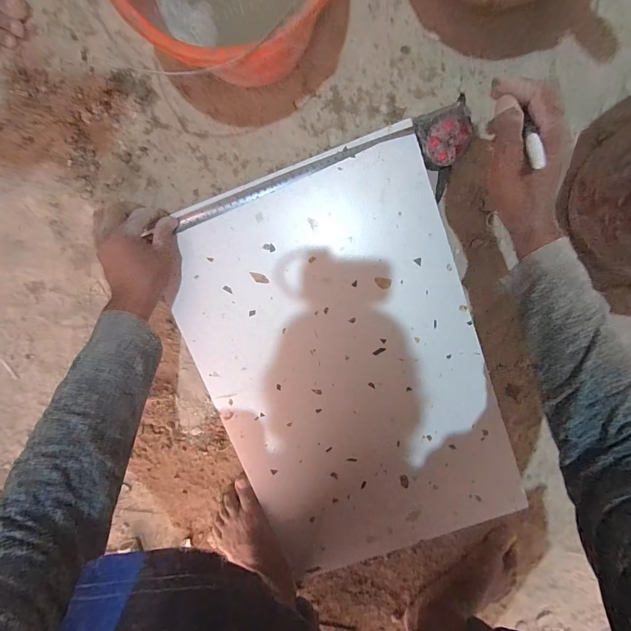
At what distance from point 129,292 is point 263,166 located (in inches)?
9.62

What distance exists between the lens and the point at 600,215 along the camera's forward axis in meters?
0.409

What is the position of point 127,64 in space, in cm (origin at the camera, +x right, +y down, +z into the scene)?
(-24.8, -33.2, 45.9)

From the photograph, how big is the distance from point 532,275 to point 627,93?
0.344 metres

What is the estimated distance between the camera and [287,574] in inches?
21.20

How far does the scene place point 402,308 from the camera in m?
0.484

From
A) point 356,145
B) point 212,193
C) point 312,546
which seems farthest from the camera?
point 312,546

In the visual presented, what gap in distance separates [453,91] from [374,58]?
114 millimetres

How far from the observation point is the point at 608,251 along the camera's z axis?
1.396 ft

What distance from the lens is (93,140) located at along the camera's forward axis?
0.476 metres

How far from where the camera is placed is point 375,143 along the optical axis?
1.447 ft

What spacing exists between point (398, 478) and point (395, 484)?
0.40 inches

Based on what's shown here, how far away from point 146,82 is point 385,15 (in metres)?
0.326

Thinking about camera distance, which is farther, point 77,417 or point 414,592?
point 414,592

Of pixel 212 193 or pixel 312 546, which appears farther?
pixel 312 546

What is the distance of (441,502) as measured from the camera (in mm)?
536

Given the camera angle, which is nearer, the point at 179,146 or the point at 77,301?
the point at 179,146

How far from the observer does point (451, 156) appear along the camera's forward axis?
44.1 centimetres

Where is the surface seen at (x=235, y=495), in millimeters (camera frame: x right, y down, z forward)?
(-126, 284, 547)

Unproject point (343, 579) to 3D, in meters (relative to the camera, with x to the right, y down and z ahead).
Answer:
(0.048, 0.448, 0.584)

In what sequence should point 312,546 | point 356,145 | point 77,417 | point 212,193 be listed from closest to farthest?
point 77,417 < point 356,145 < point 212,193 < point 312,546

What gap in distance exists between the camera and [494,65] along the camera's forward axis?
0.459 metres

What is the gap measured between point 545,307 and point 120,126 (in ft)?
1.859
